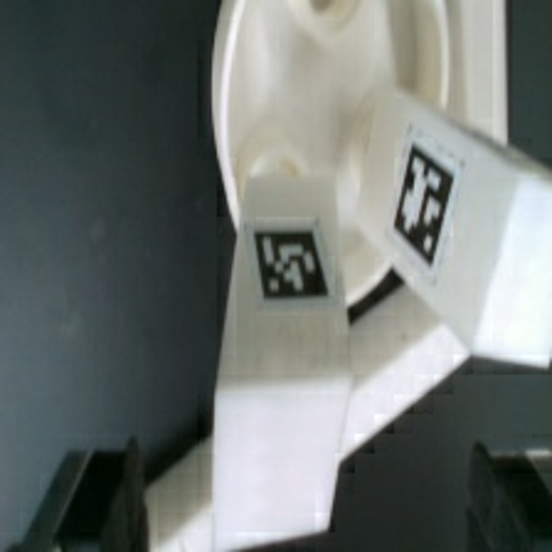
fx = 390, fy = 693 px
Does the surface at (225, 397) or the surface at (16, 242) sit farther from the camera?
[a] the surface at (16, 242) [b] the surface at (225, 397)
Answer: [a] the surface at (16, 242)
Does the surface at (242, 99) or the surface at (215, 518) sit farther from the camera?
[a] the surface at (215, 518) [b] the surface at (242, 99)
Answer: [b] the surface at (242, 99)
Does the surface at (259, 336) or the surface at (121, 282) sit farther from the camera?
[a] the surface at (259, 336) [b] the surface at (121, 282)
Answer: [b] the surface at (121, 282)
